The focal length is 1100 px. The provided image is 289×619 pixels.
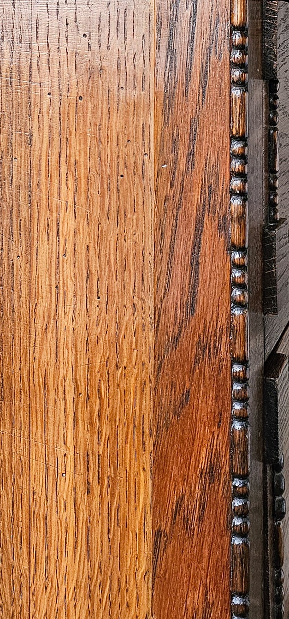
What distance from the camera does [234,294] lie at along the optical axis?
23.9 inches

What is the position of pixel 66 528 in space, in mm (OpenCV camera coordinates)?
(-47, 128, 671)

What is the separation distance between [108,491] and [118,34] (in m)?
0.26

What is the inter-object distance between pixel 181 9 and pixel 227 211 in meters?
0.11

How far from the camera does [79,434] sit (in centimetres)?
66

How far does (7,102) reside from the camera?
0.64 m

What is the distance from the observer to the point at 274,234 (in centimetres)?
67

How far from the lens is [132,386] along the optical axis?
0.64 meters

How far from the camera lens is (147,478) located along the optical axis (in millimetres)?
646

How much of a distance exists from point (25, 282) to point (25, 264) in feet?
0.04

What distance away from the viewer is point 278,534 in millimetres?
712

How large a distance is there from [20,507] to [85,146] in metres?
0.22

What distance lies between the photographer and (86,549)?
67cm

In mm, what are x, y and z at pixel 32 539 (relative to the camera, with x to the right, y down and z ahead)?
(-67, 136, 680)

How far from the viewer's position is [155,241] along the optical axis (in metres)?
0.62

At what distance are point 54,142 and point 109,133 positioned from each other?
0.11 ft

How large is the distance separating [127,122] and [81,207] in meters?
0.06

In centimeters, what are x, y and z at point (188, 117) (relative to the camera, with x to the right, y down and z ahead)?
(2, -11, 60)
